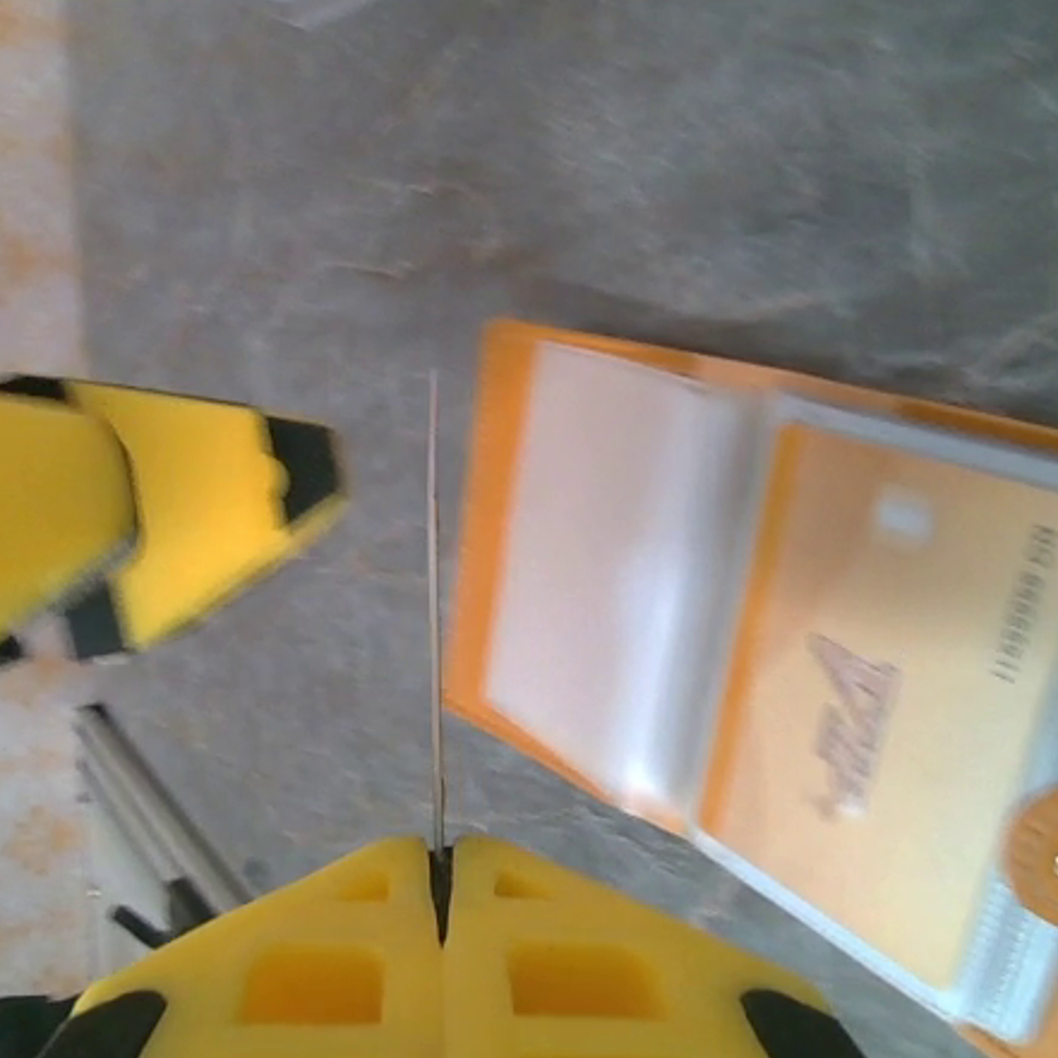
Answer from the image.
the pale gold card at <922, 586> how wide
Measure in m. 0.051
